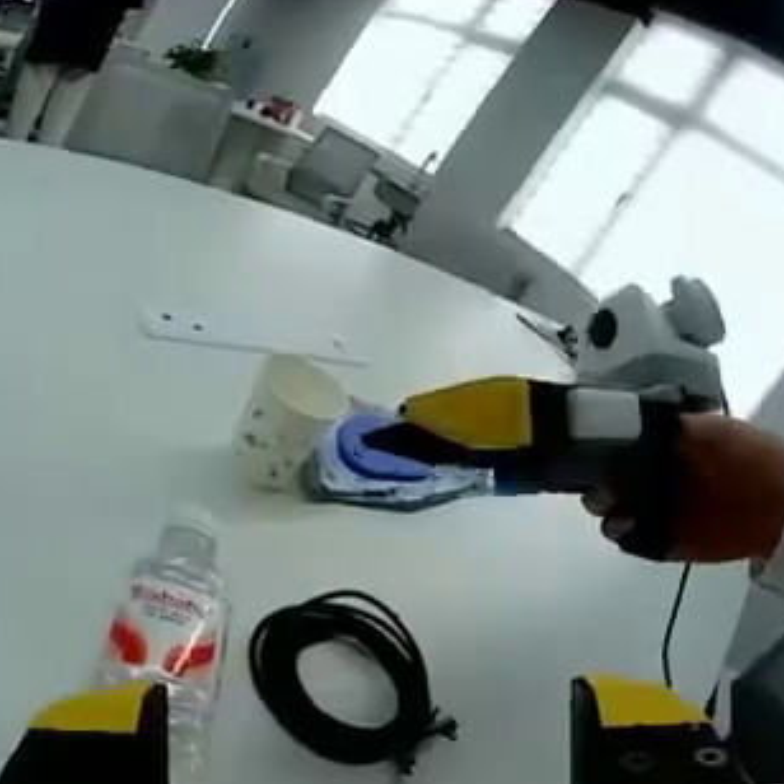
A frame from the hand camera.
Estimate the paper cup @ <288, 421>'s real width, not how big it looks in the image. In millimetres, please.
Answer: ~53 millimetres
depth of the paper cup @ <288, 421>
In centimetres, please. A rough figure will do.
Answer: ~34 centimetres
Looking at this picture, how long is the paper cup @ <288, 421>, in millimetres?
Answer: ~101 millimetres
